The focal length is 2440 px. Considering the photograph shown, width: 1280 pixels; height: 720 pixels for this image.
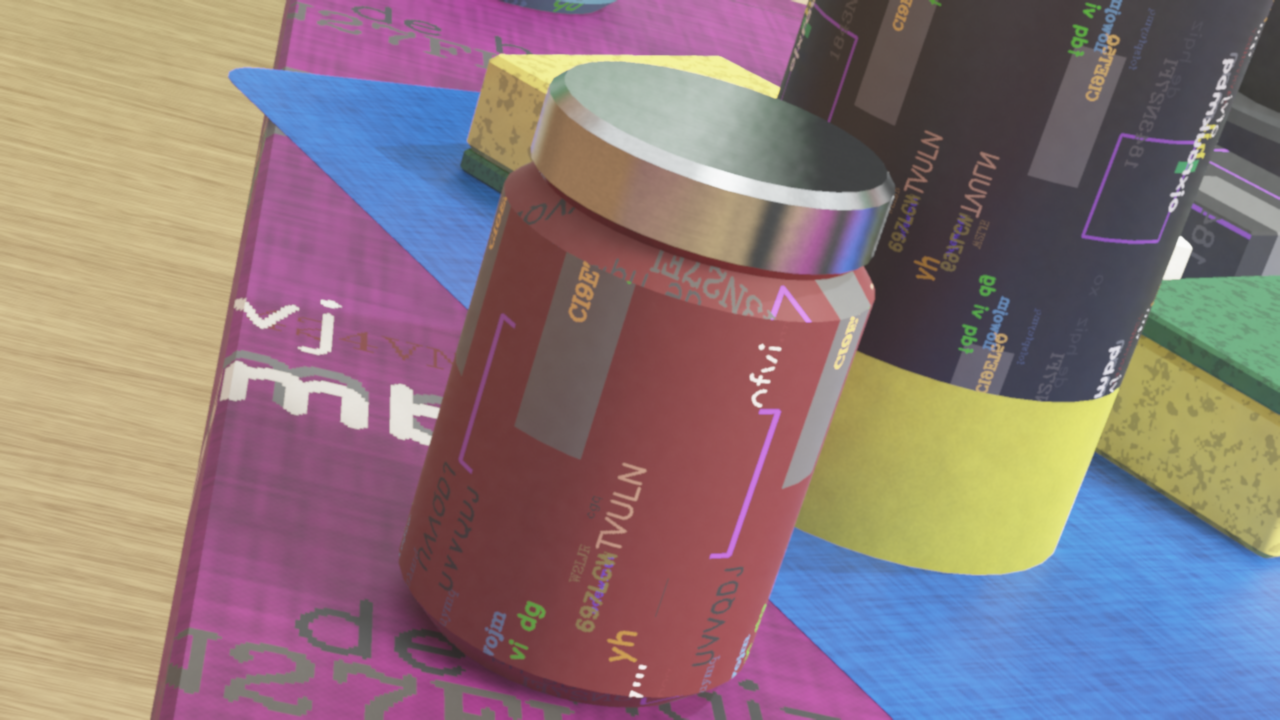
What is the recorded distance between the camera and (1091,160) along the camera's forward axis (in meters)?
0.46

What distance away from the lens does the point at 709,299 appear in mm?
373

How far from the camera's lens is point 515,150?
0.63 m

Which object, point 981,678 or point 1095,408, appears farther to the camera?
point 1095,408

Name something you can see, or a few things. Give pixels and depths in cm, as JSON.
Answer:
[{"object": "jar", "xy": [643, 384], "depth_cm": 37.7}]

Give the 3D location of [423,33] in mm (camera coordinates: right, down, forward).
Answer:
(-67, -101, 756)

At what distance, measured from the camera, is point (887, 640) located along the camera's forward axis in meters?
0.46

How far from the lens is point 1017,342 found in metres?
0.48

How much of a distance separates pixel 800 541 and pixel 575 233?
0.430 feet

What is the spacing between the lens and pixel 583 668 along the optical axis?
1.296 feet

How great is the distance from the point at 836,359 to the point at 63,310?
206.9 cm

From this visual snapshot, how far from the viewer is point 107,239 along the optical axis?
2.57 meters

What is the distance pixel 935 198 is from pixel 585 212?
110 millimetres

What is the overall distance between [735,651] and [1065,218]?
0.12 metres

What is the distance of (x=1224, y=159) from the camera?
79.3cm

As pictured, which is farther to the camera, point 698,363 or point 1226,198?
point 1226,198

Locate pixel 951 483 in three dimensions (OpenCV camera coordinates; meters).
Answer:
(0.062, 0.025, 0.487)

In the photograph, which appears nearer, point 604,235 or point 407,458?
point 604,235
